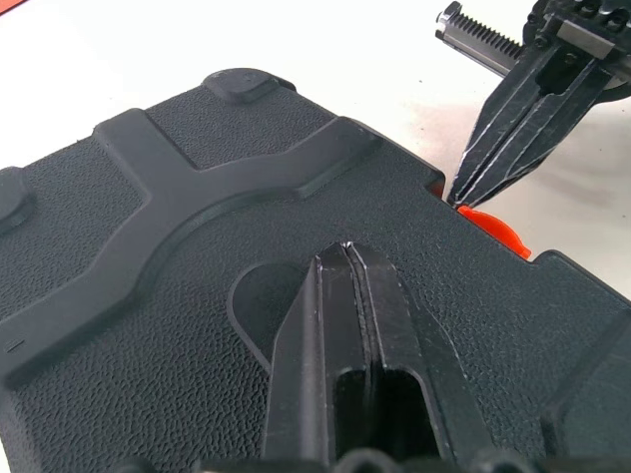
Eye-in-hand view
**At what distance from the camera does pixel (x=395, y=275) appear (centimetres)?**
About 7.8 centimetres.

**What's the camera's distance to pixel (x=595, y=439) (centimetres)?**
About 8.6 centimetres.

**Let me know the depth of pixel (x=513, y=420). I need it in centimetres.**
About 8.7 centimetres.

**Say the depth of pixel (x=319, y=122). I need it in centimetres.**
About 14.9 centimetres.

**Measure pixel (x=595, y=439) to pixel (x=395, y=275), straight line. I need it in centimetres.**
About 6.0 centimetres.

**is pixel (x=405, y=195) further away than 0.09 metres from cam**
Yes.

